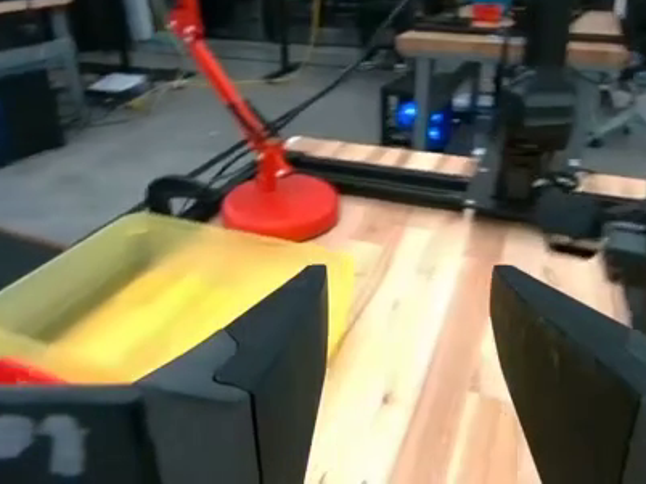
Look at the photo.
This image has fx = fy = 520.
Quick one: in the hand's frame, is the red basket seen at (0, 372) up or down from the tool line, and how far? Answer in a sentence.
Shift 17.6 cm down.
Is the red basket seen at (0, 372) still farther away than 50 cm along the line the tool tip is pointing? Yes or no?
No
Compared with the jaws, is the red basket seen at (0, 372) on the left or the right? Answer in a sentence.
I'd say left.
